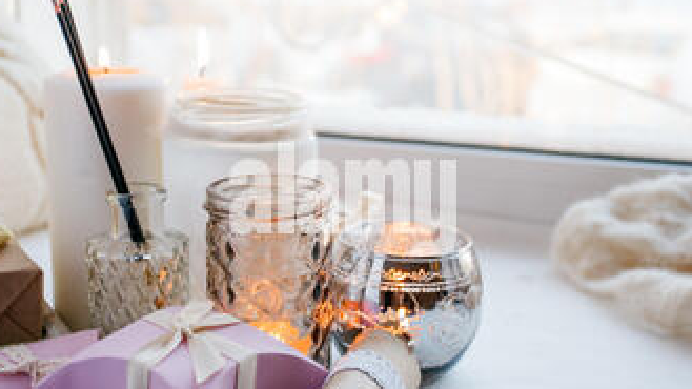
Query: Measure the width of the lit pillar candle near x=91, y=167 from the image.
Result: about 0.066 metres
Query: Can you estimate how long the lit pillar candle near x=91, y=167 is?
Result: about 0.141 metres
